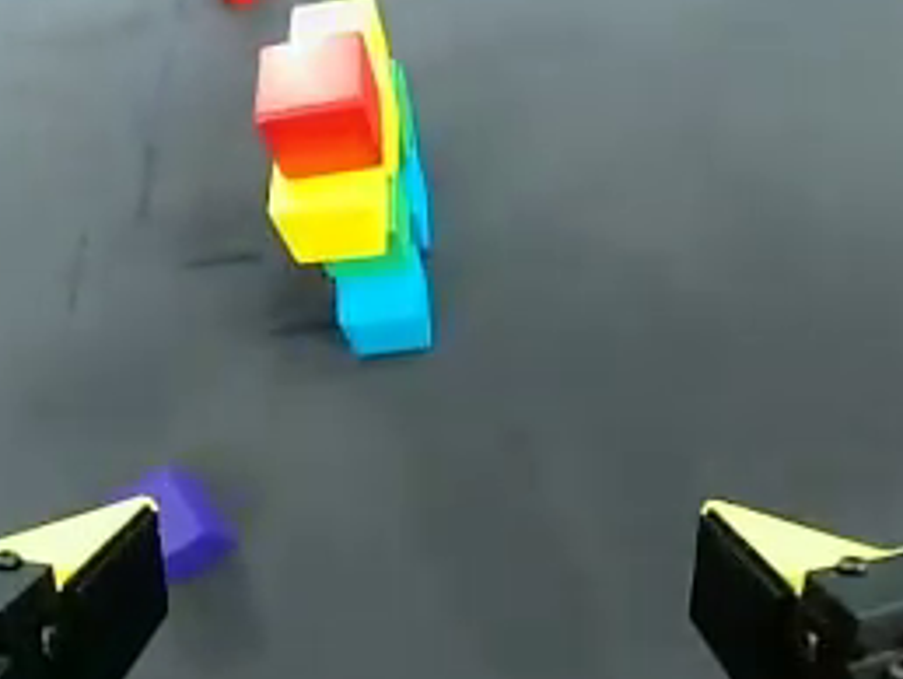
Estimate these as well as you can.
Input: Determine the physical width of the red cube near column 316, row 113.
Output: 3.3cm
